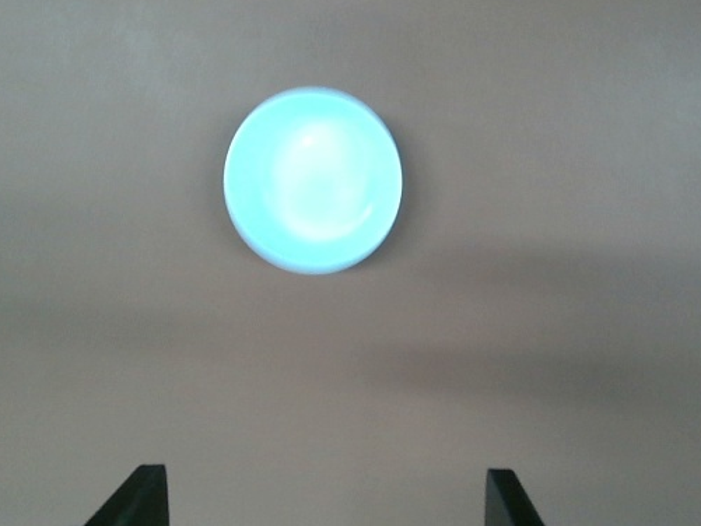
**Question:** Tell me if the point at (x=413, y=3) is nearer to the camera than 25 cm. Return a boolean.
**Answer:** False

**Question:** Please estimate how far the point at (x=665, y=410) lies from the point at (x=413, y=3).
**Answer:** Between the point at (x=665, y=410) and the point at (x=413, y=3), the distance is 37.1 cm.

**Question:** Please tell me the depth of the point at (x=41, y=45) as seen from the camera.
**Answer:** The point at (x=41, y=45) has a depth from the camera of 39.9 cm.

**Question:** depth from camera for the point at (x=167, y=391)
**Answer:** The point at (x=167, y=391) lies at roughly 44.4 cm from the camera.

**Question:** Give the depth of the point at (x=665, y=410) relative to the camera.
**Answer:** The depth at the point at (x=665, y=410) is 42.7 cm.

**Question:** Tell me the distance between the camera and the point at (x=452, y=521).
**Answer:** The photo places the point at (x=452, y=521) at a depth of 45.5 cm.

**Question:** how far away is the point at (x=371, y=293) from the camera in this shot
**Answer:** The point at (x=371, y=293) has a depth from the camera of 42.1 cm.

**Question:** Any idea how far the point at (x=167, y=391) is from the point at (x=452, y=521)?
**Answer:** From the point at (x=167, y=391) to the point at (x=452, y=521) it is 26.6 cm.

